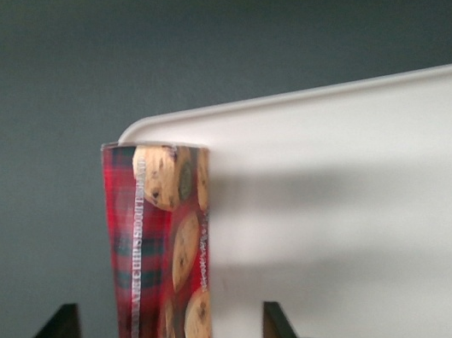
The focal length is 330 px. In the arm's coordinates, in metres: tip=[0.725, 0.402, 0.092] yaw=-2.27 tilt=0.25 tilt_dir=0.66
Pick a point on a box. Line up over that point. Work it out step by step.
Box: at (161, 272)
Spot straight below the gripper: (169, 303)
Offset right in the image ≈ -0.002 m
Offset up in the image ≈ 0.018 m
Image right, in the arm's axes = (cos(yaw), sin(yaw)) = (cos(-2.27), sin(-2.27)) = (-0.644, -0.765)
Image up, in the arm's axes = (-sin(yaw), cos(yaw)) = (0.765, -0.644)
Move = offset right · image right + offset up · image up = -0.002 · (-0.644, -0.765) + 0.018 · (0.765, -0.644) = (0.015, -0.010) m
New position = tip + move = (0.725, 0.402) + (0.015, -0.010) = (0.740, 0.392) m
Distance to move = √(0.015² + (-0.010)²) = 0.018 m
Lined up before the move (within 0.02 m)? 0.018 < 0.02, so yes
